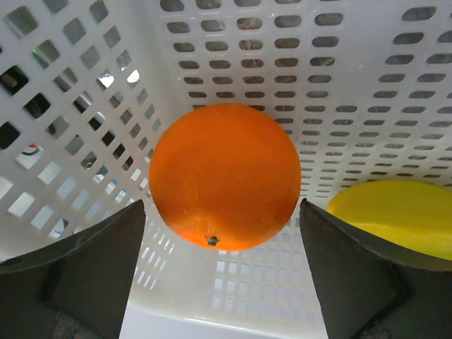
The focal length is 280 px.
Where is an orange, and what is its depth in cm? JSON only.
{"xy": [224, 172], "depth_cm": 12.7}
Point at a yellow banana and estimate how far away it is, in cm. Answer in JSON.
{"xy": [408, 213], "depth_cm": 16.6}
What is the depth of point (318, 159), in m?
0.182
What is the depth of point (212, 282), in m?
0.227
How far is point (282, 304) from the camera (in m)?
0.214
